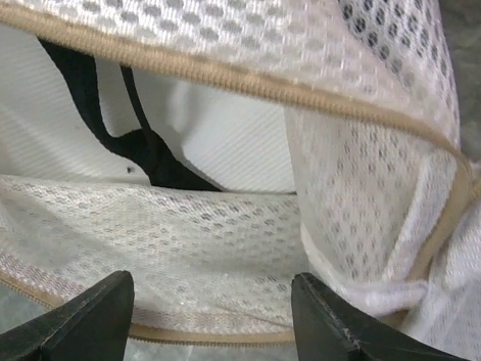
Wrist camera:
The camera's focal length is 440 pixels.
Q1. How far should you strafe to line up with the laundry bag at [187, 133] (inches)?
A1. 0.5 in left

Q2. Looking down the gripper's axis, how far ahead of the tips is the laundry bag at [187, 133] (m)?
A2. 0.062 m

